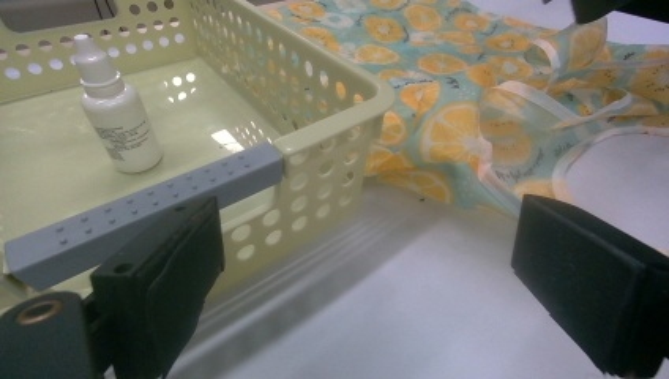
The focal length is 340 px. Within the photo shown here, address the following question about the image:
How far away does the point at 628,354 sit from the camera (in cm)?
6.3

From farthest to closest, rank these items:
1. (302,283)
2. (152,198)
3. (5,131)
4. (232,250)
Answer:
(5,131)
(302,283)
(232,250)
(152,198)

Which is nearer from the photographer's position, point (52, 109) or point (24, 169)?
point (24, 169)

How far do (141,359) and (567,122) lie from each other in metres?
0.298

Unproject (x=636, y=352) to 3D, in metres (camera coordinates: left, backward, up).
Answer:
(-0.056, -0.063, -0.030)

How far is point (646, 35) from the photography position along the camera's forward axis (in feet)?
1.412

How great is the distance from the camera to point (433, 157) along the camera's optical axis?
0.654 feet

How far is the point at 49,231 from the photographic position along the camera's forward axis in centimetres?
9.4

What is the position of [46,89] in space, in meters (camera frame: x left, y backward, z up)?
(0.251, -0.296, 0.088)

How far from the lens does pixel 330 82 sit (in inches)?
7.37

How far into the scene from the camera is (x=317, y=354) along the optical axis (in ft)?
0.512

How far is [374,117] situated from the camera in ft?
0.467

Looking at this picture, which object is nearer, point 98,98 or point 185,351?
point 185,351

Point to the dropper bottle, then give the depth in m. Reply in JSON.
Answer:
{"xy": [119, 111], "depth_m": 0.198}

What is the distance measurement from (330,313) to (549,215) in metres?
0.119

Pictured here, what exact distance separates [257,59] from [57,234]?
189mm

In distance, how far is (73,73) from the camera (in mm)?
302

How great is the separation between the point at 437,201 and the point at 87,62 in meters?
0.217
